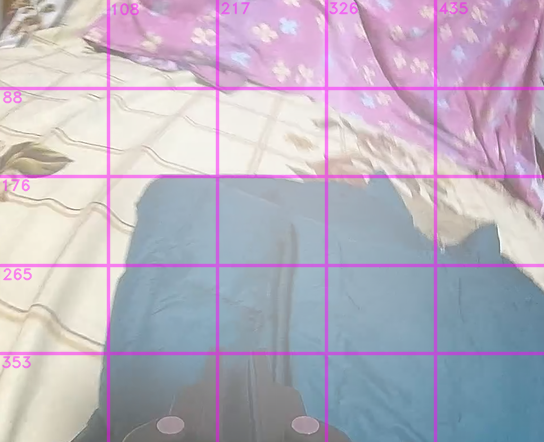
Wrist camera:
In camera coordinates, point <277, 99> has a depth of 53.3 centimetres.
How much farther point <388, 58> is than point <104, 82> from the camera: 36.2 centimetres.
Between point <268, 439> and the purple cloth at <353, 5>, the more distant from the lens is the purple cloth at <353, 5>.
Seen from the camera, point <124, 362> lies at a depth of 12.8 centimetres.
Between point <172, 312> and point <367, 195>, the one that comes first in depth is point <172, 312>.
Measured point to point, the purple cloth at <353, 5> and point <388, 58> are 16.1 centimetres apart.
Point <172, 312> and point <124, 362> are 3.3 centimetres apart.
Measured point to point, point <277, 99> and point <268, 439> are 52.8 centimetres apart.
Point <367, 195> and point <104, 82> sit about 36.6 centimetres from each other.
